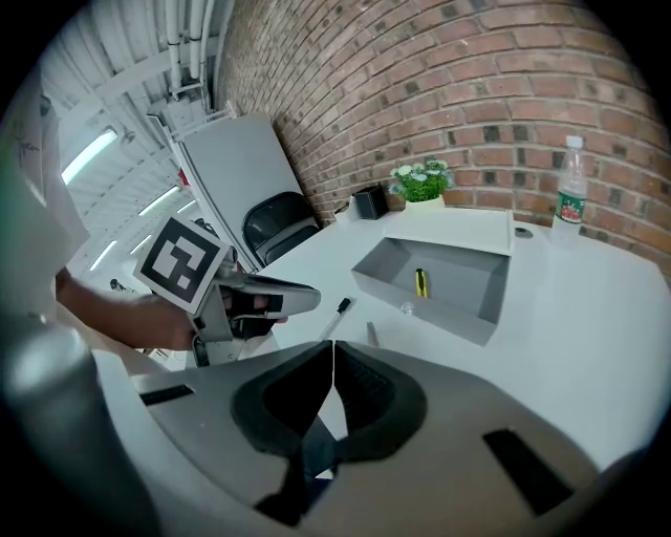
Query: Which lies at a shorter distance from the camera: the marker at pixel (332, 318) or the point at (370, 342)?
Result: point at (370, 342)
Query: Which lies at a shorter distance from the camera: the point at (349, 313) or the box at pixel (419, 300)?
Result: box at pixel (419, 300)
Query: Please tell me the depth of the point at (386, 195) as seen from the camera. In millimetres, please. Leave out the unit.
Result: 608
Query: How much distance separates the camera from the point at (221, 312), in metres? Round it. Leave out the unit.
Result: 0.11
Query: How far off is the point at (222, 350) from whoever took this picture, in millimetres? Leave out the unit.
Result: 126
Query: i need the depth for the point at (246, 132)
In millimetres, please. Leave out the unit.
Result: 649
